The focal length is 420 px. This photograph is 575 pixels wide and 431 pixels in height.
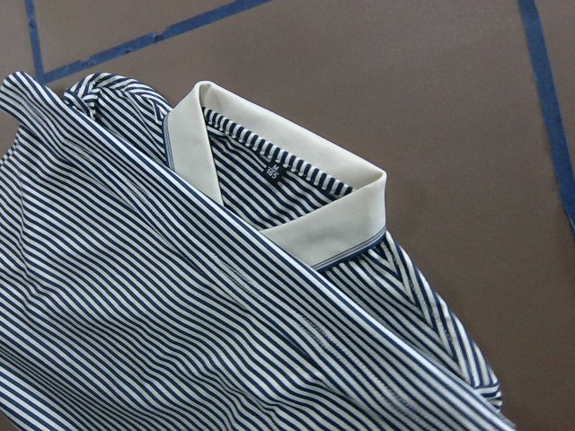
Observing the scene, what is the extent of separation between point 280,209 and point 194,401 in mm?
146

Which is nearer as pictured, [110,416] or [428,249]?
[428,249]

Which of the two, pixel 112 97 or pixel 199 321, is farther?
pixel 112 97

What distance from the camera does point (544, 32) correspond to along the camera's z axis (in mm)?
260

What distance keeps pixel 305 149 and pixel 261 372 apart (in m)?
0.147

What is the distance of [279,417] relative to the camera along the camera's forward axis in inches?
10.40

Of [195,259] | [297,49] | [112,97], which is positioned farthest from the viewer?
[112,97]

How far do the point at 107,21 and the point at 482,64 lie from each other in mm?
299

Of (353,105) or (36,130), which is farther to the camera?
(36,130)

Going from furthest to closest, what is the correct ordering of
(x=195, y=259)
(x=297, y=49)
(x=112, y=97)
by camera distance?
(x=112, y=97) → (x=297, y=49) → (x=195, y=259)

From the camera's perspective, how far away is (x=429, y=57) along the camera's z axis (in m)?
0.280

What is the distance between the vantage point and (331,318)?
0.251 metres

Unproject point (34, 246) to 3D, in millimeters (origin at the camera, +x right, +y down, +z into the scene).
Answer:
(-193, 25, 316)

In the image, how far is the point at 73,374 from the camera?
1.022 ft

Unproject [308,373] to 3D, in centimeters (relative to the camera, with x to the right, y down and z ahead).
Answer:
(1.2, 9.8, 25.5)

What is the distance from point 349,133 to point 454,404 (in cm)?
18.2

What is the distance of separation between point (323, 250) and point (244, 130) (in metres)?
0.101

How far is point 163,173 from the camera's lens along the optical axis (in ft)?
0.933

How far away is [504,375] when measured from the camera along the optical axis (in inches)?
10.38

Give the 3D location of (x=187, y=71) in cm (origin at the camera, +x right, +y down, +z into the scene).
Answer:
(-8.1, -11.4, 33.2)

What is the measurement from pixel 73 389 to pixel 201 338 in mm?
119

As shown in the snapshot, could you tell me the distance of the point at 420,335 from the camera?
252mm

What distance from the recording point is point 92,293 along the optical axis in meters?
0.301
